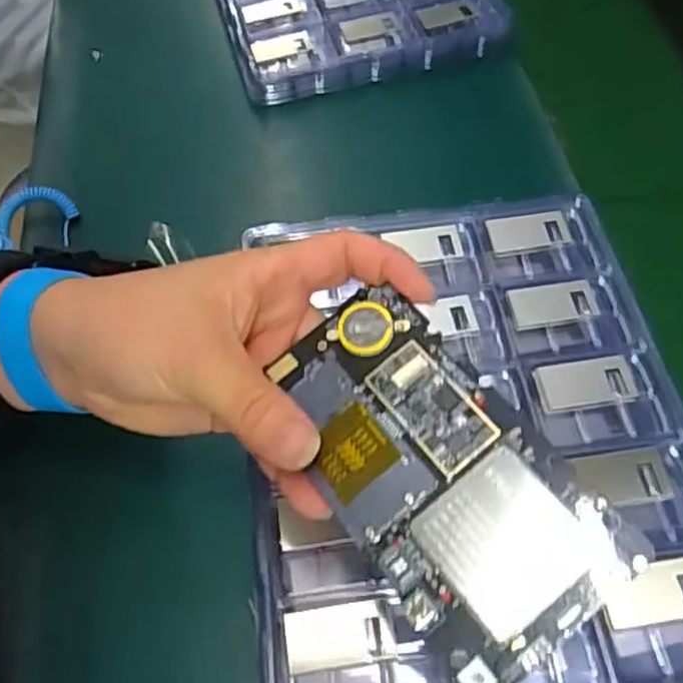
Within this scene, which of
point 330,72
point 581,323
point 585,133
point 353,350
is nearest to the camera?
point 353,350

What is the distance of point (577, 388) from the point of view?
34.6 cm

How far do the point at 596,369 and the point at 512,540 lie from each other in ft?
0.525

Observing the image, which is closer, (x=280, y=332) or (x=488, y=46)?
(x=280, y=332)

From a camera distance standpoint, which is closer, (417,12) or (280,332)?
(280,332)

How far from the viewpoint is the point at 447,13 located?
0.511 meters

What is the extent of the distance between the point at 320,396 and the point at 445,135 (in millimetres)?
351

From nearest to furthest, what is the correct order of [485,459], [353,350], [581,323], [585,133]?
[485,459] → [353,350] → [581,323] → [585,133]

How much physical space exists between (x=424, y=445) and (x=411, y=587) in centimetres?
4.3

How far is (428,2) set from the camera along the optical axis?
516 mm

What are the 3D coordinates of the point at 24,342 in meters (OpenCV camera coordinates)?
(-0.119, 0.000, 0.258)

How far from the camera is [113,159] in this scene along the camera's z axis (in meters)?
0.528

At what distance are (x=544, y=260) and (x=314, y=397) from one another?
0.679ft

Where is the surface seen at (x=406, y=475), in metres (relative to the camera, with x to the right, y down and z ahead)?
(0.020, 0.041, 0.225)

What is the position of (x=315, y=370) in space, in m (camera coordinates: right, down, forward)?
(-0.009, 0.010, 0.250)

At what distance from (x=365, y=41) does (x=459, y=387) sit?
1.151 ft

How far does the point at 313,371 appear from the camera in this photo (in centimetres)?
25.0

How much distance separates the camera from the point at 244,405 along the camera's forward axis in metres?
0.228

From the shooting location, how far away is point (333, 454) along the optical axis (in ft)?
0.775

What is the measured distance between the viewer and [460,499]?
8.76 inches

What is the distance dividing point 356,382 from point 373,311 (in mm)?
27

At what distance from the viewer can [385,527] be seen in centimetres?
22.4

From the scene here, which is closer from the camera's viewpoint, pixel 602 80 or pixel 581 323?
pixel 581 323
